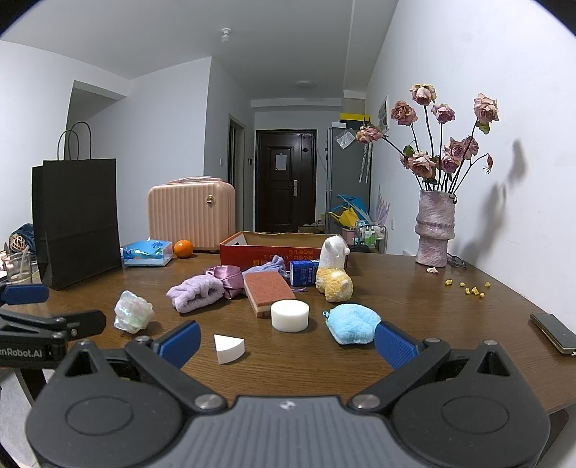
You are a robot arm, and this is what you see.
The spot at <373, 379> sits 11.3 in from the camera.
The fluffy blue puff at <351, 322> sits 14.3 in from the camera.
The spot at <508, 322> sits 15.2 in from the camera.
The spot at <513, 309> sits 17.3 in from the camera.
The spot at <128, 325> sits 13.4 in from the camera.
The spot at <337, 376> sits 11.7 in from the camera.
